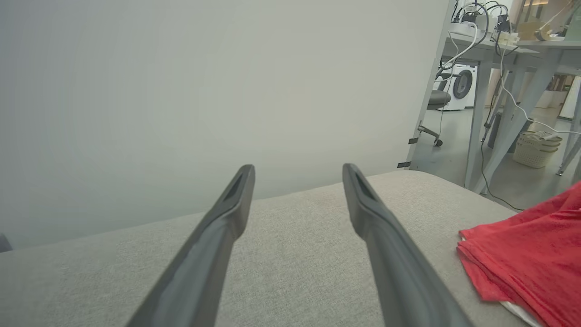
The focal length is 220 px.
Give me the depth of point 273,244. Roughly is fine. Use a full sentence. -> The camera's distance to point 273,244 comes out to 32 cm.
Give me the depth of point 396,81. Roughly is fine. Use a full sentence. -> The camera's distance to point 396,81 comes out to 64 cm.
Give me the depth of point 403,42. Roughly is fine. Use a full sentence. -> The camera's distance to point 403,42 comes out to 59 cm.
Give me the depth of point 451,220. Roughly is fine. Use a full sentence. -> The camera's distance to point 451,220 comes out to 39 cm.
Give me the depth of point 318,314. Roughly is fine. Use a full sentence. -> The camera's distance to point 318,314 comes out to 22 cm.
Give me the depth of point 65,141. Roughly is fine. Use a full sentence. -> The camera's distance to point 65,141 comes out to 38 cm.
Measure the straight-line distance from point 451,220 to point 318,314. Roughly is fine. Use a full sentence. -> The distance of point 451,220 from point 318,314 is about 31 cm.
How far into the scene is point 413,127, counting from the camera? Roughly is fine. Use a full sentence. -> From the viewpoint of this photo, point 413,127 is 75 cm away.
